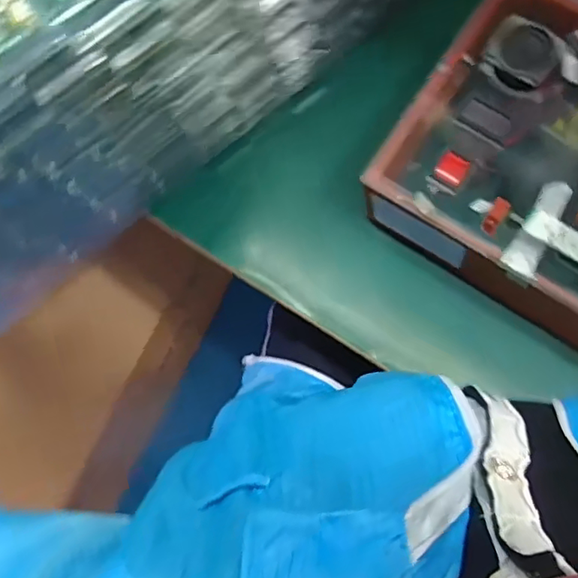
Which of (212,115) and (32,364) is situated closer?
(212,115)

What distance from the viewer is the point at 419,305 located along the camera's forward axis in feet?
1.855

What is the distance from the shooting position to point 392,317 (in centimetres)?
58.5

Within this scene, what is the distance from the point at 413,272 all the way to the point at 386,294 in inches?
1.57

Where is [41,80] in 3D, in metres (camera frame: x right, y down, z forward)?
(-0.149, -0.129, 0.381)

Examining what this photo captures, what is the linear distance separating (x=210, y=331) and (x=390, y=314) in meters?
0.734

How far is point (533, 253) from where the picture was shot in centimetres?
38.3

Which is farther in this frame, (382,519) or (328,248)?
(328,248)

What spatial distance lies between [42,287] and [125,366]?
1.988ft

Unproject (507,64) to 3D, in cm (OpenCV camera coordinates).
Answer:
(18.1, -18.5, 43.3)

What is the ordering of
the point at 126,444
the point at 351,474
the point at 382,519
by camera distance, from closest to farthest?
the point at 382,519 < the point at 351,474 < the point at 126,444

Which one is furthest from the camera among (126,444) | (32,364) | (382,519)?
(126,444)

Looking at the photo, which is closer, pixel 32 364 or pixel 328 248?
pixel 328 248

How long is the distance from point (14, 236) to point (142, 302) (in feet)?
2.051

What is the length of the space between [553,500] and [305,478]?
12.1 cm

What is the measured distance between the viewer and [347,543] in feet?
0.677

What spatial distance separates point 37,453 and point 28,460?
0.015 m

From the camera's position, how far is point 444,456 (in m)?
0.271

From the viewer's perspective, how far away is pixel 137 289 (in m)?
1.058

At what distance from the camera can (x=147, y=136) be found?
1.561 feet

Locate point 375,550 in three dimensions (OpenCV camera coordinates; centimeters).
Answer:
(3.3, 9.7, 20.0)

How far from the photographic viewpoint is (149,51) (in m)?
0.404

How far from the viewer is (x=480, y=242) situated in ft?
1.321
